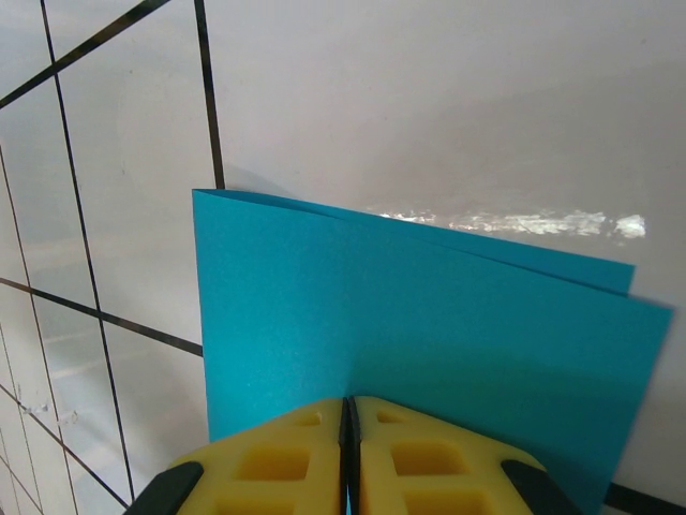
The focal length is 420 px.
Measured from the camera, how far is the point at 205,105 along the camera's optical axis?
4.23 inches

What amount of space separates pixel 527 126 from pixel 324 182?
0.133 ft

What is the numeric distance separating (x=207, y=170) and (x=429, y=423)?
8.2cm

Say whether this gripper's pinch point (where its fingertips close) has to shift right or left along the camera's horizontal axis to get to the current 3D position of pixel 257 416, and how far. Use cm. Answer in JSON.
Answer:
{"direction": "left", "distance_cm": 2.5}

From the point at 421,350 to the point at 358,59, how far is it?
0.05m

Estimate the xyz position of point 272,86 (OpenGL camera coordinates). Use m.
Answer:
(-0.015, 0.038, -0.091)

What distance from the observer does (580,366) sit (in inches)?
2.44

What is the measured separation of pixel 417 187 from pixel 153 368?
129mm

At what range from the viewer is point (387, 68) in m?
0.07

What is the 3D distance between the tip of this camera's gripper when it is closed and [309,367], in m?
0.01

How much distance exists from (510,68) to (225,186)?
73 millimetres

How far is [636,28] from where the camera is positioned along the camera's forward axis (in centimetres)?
5.1

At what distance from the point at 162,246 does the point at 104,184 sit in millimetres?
42

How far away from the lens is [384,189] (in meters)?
0.08

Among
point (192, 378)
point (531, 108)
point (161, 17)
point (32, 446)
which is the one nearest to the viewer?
point (531, 108)

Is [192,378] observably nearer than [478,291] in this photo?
No

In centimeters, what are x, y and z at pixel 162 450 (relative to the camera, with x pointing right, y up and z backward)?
(-7.2, -7.5, -16.7)

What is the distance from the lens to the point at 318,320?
9.3cm

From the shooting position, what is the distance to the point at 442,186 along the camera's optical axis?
0.07 meters

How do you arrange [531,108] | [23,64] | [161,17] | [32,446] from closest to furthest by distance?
[531,108]
[161,17]
[23,64]
[32,446]

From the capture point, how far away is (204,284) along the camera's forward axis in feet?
0.39

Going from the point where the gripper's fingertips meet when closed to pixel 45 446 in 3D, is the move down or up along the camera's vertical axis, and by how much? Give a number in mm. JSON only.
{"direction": "down", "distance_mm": 96}

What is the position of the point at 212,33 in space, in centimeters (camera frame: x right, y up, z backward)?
(-3.1, 5.5, -10.0)

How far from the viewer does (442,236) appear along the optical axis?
0.238 feet

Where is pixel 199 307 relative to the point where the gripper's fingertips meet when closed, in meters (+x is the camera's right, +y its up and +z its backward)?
(-0.045, 0.021, -0.034)

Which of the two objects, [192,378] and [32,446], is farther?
[32,446]

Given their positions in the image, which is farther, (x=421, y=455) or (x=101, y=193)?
(x=101, y=193)
